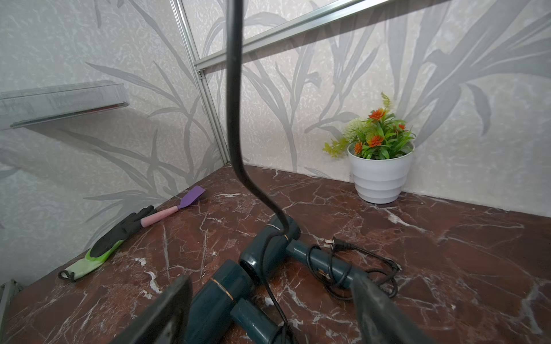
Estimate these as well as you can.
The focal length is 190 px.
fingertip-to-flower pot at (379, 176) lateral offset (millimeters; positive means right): 228
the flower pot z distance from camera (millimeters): 403
